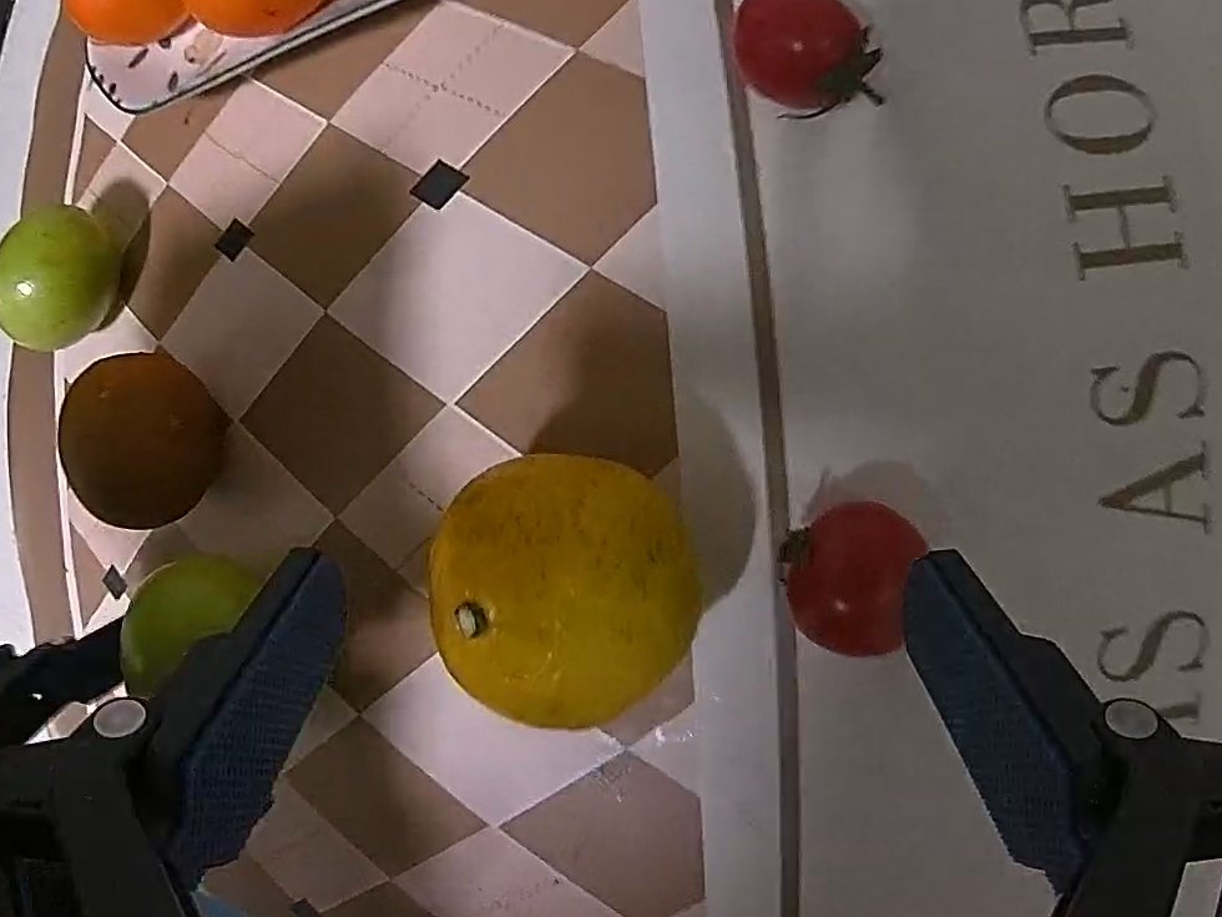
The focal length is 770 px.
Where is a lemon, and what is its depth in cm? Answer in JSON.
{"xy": [561, 572], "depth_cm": 12.7}
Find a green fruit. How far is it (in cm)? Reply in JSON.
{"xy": [55, 268], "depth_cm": 21.1}
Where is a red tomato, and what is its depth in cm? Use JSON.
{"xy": [852, 560], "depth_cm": 13.9}
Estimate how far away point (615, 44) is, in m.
0.188
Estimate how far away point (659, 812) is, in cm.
16.7
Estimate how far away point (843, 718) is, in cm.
15.6
